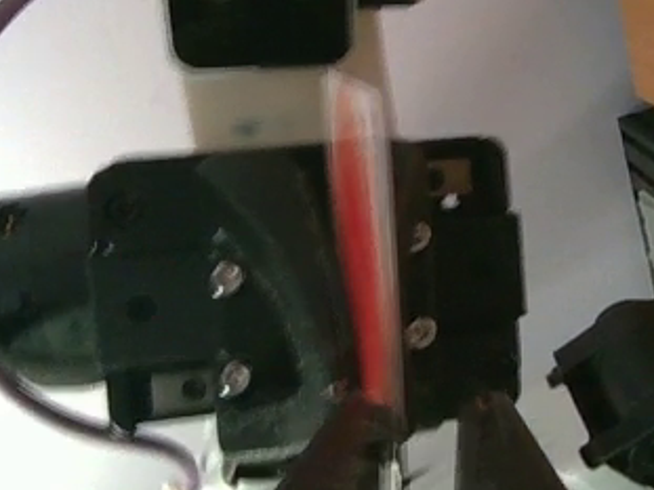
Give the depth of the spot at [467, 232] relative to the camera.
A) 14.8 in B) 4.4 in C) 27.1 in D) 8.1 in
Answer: D
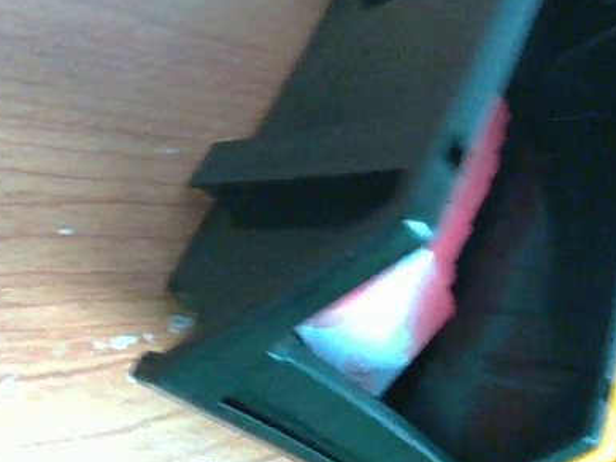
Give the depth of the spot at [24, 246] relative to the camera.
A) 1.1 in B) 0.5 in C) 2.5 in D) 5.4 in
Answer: D
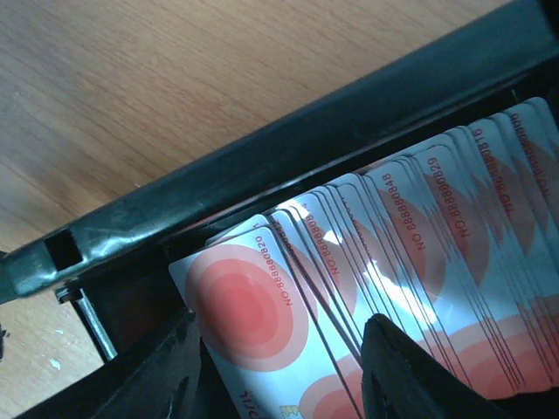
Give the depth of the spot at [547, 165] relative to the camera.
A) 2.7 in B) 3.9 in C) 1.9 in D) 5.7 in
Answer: B
